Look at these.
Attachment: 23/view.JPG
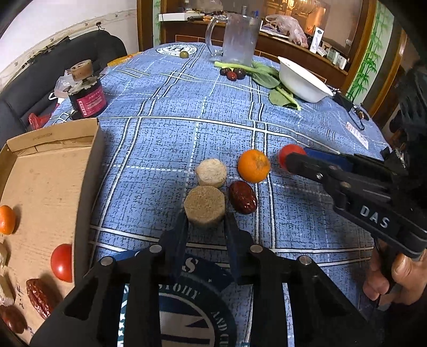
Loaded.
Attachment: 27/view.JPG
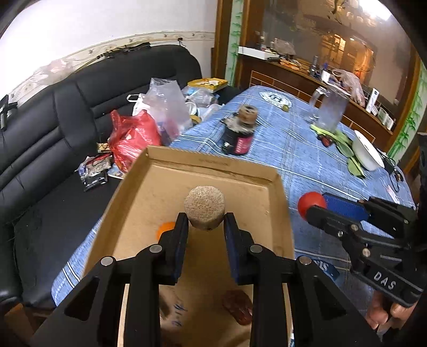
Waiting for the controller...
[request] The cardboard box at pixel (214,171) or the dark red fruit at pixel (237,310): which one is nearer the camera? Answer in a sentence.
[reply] Of the cardboard box at pixel (214,171) and the dark red fruit at pixel (237,310), the lower depth value goes to the dark red fruit.
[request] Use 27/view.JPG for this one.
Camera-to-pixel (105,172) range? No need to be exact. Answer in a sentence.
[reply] The distance from the camera to pixel (105,172) is 64 cm.
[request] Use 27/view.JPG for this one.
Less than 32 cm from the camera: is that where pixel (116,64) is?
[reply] No
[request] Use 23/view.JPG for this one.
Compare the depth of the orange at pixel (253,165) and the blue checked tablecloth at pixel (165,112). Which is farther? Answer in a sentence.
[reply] Comparing how far the orange at pixel (253,165) and the blue checked tablecloth at pixel (165,112) are from the camera, the farther is the blue checked tablecloth.
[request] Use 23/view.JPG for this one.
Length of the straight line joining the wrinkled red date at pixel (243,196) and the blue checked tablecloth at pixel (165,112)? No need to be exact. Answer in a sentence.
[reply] A string stretched from the wrinkled red date at pixel (243,196) to the blue checked tablecloth at pixel (165,112) would measure 16 cm.
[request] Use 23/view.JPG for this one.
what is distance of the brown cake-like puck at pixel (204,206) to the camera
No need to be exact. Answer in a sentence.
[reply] Looking through the camera, the brown cake-like puck at pixel (204,206) is about 11 cm away.
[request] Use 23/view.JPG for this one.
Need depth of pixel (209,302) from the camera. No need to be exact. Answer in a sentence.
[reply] The range from the camera to pixel (209,302) is 10 cm.
